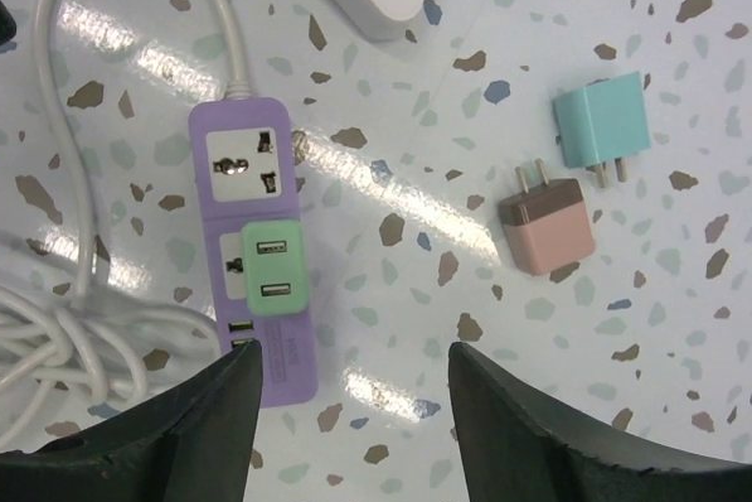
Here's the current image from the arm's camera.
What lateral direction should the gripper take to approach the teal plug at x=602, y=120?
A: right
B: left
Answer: A
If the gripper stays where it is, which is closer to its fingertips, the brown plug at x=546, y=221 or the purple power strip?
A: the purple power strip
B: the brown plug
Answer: A
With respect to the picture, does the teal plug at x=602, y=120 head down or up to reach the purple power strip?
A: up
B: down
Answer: B
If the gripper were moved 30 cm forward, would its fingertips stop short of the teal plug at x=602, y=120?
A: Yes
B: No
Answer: B
